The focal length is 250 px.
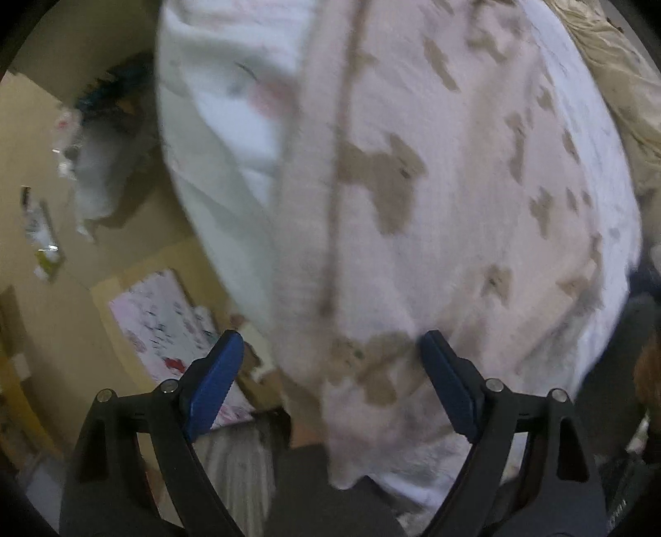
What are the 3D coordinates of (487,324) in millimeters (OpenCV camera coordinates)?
(85, 32, 118)

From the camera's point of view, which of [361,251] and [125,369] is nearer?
[361,251]

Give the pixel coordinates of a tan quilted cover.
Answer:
[620,83]

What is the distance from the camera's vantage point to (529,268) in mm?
128

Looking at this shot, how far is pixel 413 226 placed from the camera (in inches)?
4.05

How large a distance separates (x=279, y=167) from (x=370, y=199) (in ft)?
0.125

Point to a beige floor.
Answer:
(83, 289)

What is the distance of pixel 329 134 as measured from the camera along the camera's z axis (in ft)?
0.299

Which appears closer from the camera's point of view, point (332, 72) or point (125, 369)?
point (332, 72)

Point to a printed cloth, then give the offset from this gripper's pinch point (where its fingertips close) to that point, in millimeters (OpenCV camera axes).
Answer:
[174,326], offset (-278, 73, 250)

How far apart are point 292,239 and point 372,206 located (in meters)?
0.034

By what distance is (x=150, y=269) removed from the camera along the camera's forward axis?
377 millimetres

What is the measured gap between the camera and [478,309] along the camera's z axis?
118mm

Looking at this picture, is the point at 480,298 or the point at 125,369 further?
the point at 125,369

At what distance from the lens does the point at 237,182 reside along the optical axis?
0.097 m

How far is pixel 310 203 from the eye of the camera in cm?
9.5

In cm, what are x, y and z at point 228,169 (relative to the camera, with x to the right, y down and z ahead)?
(-4.4, -4.1, 9.7)

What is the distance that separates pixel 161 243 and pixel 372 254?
46.1cm

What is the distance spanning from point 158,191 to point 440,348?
54.2 cm

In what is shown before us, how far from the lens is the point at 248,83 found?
0.279ft

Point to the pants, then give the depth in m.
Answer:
(434, 198), 0.105 m
